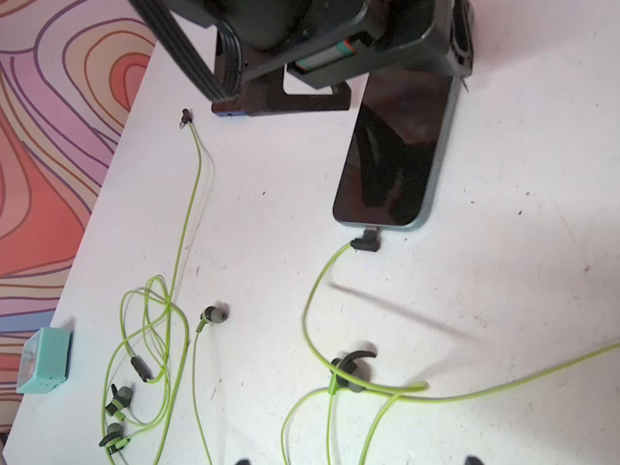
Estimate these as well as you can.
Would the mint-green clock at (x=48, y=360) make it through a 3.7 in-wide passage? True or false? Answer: True
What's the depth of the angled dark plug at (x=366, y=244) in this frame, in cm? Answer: Depth: 24 cm.
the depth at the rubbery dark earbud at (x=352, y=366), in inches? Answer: It's 8 in away.
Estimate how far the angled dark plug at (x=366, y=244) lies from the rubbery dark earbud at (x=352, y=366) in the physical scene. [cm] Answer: It's about 7 cm.
